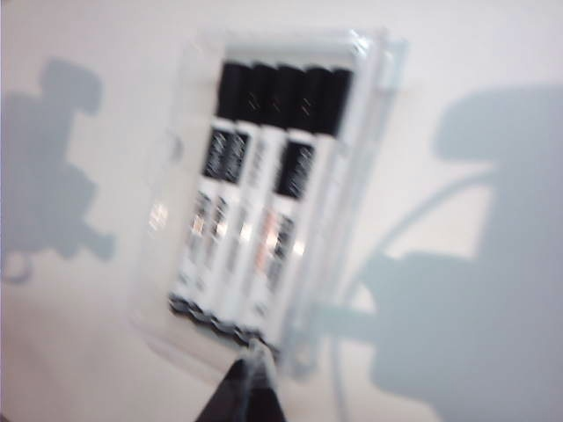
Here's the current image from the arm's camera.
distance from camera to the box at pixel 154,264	252 millimetres
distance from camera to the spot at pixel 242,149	201 millimetres
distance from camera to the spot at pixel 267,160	193 millimetres
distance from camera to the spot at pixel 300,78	184 millimetres
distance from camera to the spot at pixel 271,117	192 millimetres
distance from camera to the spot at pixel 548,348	152 millimetres
